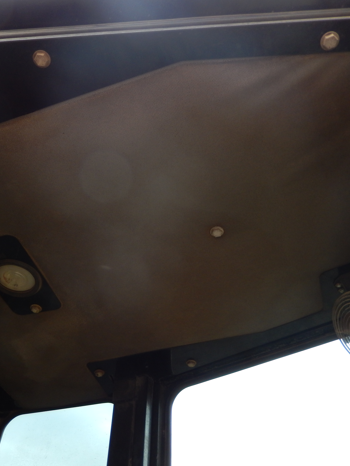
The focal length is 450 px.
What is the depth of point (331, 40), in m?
0.72
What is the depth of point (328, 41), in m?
0.72
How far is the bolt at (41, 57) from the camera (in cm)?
77.2
